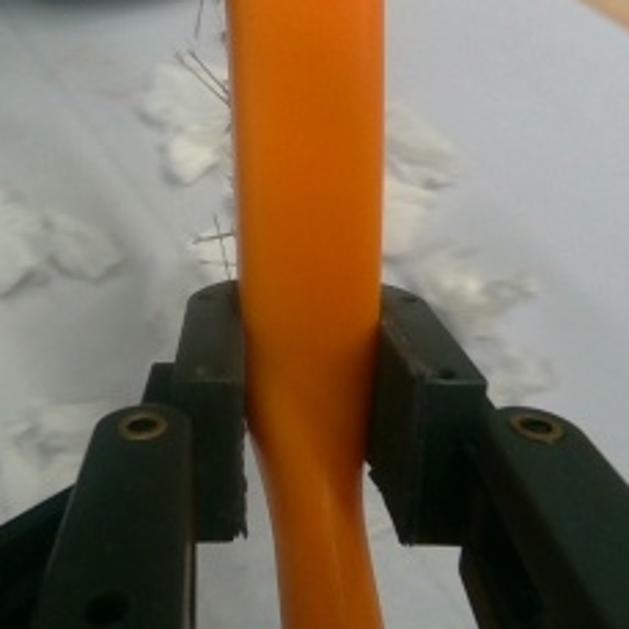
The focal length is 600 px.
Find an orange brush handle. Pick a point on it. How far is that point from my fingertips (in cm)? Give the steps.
Where the fingertips would meet: pixel (296, 333), depth: about 11.2 cm
Orange brush handle: pixel (303, 15), depth: about 7.9 cm
Ahead = object depth - fingertip depth = 7.9 - 11.2 = -3.3 cm
Right of the fingertips: about -0.2 cm
Down from the fingertips: about -4.4 cm
Total distance = sqrt(ahead^2 + right^2 + down^2) = sqrt((-3.3)^2 + (-0.2)^2 + (-4.4)^2) = 5.5 cm
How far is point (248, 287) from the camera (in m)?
0.090
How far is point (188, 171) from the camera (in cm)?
27.5
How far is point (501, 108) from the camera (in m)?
0.307
